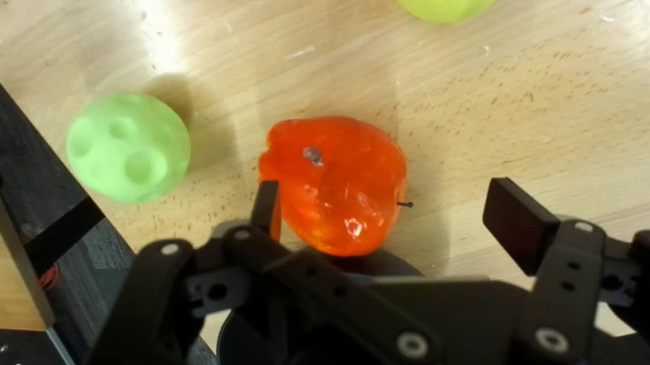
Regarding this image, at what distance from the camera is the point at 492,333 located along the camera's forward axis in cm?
7.7

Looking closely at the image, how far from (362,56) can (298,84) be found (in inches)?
1.67

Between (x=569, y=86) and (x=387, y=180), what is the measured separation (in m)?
0.125

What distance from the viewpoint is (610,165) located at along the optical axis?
0.230 m

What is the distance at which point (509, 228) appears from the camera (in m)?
0.142

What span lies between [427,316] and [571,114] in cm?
19.8

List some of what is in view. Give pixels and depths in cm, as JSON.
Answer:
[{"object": "red-orange fruit", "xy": [334, 185], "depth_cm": 18.1}]

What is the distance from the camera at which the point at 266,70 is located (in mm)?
230

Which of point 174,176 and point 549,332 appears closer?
point 549,332

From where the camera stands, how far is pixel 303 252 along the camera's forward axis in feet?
0.321

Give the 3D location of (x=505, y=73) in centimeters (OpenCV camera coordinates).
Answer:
(10.4, -6.5, 21.7)

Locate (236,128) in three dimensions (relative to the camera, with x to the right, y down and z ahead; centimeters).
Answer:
(-5.9, -3.7, 24.6)

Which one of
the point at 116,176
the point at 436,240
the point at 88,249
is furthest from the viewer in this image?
the point at 88,249

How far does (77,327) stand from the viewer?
1.480m

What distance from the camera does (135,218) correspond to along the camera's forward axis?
0.282 metres

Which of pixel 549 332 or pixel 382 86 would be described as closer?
pixel 549 332

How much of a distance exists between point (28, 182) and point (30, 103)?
1.275 metres

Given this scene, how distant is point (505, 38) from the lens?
0.691 ft
